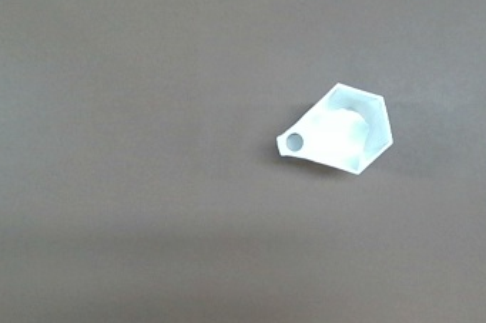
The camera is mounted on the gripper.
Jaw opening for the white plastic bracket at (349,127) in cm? 9.8
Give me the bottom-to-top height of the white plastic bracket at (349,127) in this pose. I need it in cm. 3.5
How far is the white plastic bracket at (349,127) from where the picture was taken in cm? 59.5
